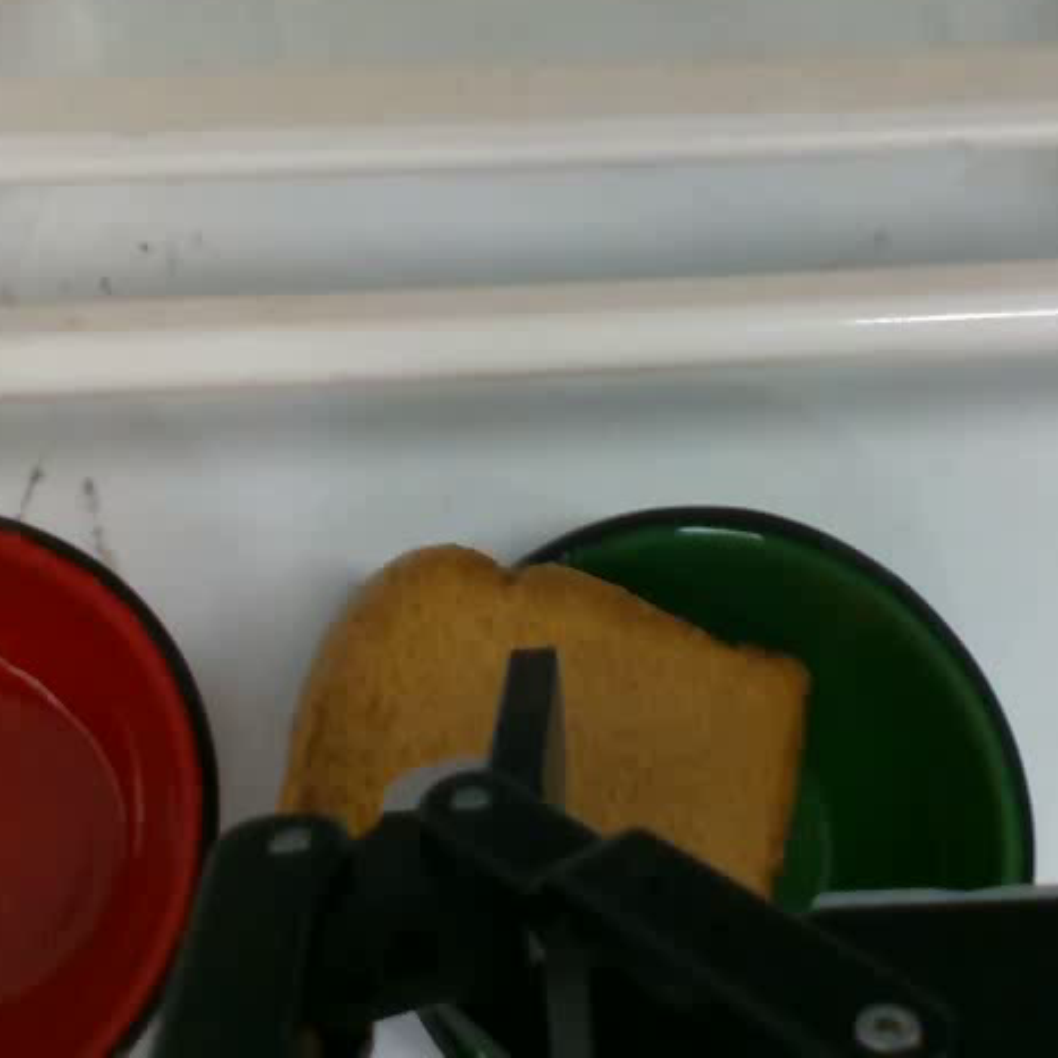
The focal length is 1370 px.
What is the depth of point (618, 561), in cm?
33.8
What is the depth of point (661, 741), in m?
0.331
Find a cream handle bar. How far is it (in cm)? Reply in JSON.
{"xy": [101, 348], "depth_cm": 27.1}
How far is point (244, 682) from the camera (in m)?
0.392
